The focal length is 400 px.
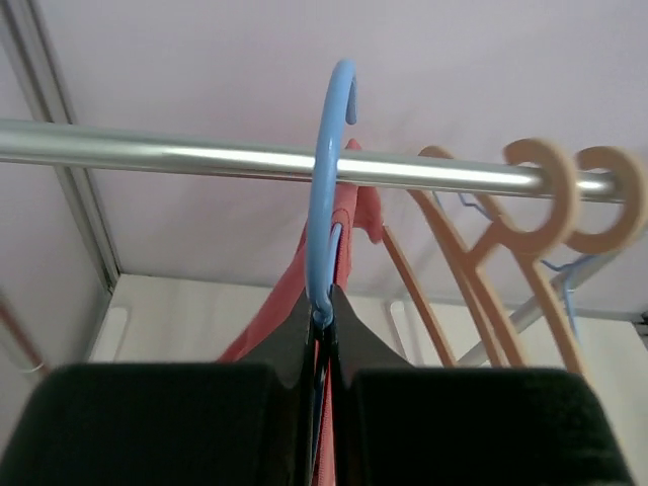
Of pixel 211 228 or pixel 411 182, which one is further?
pixel 211 228

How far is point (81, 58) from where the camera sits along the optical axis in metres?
0.420

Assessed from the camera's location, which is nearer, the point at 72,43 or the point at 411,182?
the point at 411,182

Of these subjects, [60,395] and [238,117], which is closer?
[60,395]

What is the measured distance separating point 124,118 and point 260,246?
286 millimetres

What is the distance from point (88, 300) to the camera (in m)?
0.649

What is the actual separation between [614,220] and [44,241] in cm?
85.7

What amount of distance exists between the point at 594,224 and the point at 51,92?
0.806 metres

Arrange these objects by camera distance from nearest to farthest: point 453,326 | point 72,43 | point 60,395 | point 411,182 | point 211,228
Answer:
point 60,395 < point 411,182 < point 72,43 < point 211,228 < point 453,326

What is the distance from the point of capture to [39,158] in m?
0.177

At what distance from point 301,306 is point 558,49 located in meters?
0.474

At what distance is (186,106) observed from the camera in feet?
1.542

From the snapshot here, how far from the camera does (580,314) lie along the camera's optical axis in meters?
0.892

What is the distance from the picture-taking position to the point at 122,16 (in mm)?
391

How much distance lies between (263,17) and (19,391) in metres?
0.501

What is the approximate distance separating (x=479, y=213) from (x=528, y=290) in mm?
300

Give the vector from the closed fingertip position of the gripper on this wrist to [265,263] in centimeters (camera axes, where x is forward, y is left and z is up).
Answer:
(56.5, 10.9, -1.4)

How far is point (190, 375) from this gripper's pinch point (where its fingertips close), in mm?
116

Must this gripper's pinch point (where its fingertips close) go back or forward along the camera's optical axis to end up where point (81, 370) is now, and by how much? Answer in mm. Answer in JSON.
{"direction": "back", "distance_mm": 115}

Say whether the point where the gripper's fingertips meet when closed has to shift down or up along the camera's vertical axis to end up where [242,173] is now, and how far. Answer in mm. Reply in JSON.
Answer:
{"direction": "up", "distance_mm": 54}

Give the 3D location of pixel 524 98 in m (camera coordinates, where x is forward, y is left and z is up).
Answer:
(0.479, -0.241, 0.180)

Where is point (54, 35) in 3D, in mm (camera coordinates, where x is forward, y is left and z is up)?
(401, 280, 215)

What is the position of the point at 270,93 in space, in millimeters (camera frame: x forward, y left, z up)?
(461, 66, 178)

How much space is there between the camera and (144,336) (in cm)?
64.6

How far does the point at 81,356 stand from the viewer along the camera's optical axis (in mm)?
632

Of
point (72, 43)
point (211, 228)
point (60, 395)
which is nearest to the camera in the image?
point (60, 395)

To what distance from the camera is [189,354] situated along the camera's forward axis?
64.4cm
